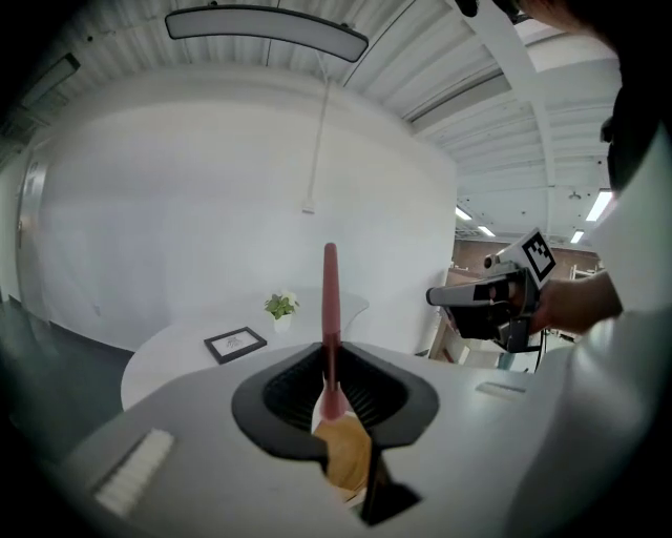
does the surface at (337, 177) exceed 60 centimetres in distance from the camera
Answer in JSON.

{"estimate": true}

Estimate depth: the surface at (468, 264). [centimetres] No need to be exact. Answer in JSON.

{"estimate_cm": 541}

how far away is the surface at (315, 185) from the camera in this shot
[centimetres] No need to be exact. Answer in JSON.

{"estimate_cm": 107}

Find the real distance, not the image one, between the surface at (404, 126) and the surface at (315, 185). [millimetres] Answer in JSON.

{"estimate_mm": 1362}

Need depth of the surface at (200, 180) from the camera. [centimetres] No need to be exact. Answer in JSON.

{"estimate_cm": 77}

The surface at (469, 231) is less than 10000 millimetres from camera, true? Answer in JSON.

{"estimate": true}

